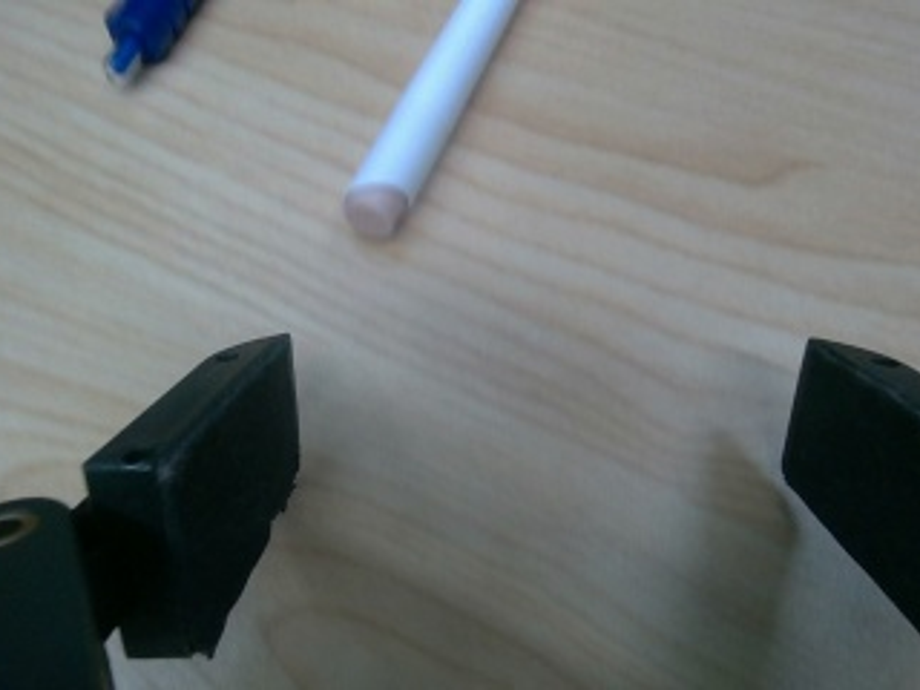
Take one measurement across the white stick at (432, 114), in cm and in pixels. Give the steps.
Actual size ≈ 1.3 cm
Opposite edges: (401, 98), (457, 127)
Size in the image = √((457 − 401)² + (127 − 98)²) = 63 px
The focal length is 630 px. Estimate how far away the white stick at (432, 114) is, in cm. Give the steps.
Depth = focal length × actual size / size in the image = 630 × 1.3 / 63 = 13.0 cm
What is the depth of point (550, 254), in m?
0.13
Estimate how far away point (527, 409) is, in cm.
11.1
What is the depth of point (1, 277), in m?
0.12
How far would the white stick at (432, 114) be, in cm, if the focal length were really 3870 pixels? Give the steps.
Depth = focal length × actual size / size in the image = 3870 × 1.3 / 63 = 79.9 cm
